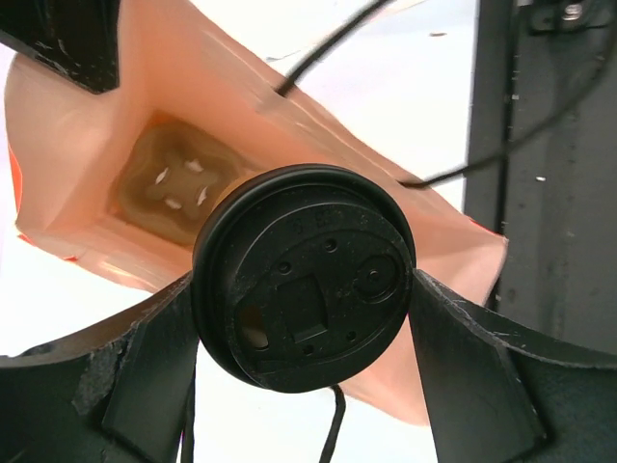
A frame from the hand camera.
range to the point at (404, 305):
0.142 m.
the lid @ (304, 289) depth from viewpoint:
0.128 m.
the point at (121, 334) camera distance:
0.085 m.
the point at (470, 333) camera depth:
0.090 m.
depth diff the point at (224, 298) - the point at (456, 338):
0.022 m.
